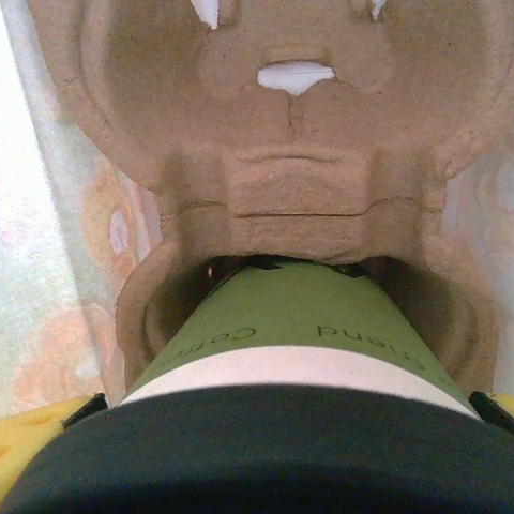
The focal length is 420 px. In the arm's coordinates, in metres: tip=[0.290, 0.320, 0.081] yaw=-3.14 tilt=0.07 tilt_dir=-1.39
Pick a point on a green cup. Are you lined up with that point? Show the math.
Green cup: at (296, 322)
Going straight down, the gripper lands at: (287, 285)
Gap right in the image ≈ 0.002 m
Gap up in the image ≈ 0.024 m, after correcting for the viewing angle (in raw pixels, the point is below the landing spot)
Image right, in the arm's axes = (cos(yaw), sin(yaw)) = (cos(-3.14), sin(-3.14)) = (-1.000, -0.002)
Image up, in the arm's axes = (-sin(yaw), cos(yaw)) = (0.002, -1.000)
Move = gap right × image right + gap up × image up = 0.002 × (-1.000, -0.002) + 0.024 × (0.002, -1.000) = (-0.002, -0.024) m
Goal = tip + move = (0.290, 0.320) + (-0.002, -0.024) = (0.288, 0.296) m
Length of the move = √((-0.002)² + (-0.024)²) = 0.024 m
Lined up (within 0.02 m)? 0.024 ≥ 0.02, so no
